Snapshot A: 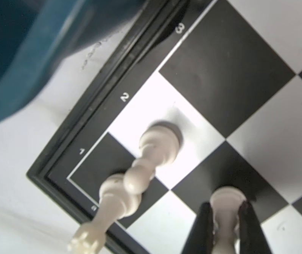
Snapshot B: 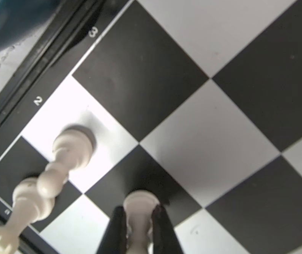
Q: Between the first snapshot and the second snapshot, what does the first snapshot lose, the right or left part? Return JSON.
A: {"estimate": "right"}
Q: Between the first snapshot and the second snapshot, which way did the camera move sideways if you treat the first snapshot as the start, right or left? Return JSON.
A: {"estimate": "right"}
